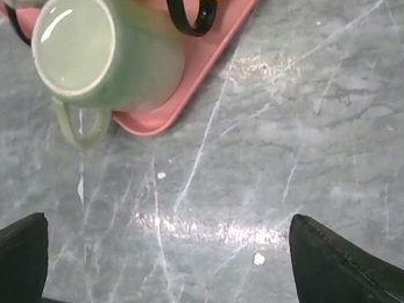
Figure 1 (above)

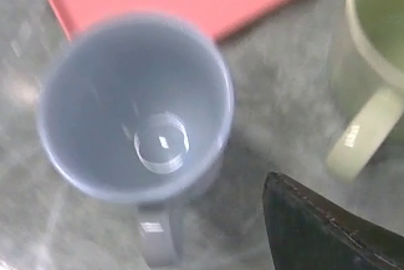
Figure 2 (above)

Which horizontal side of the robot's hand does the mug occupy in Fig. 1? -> left
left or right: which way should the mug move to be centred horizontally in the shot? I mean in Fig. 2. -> right
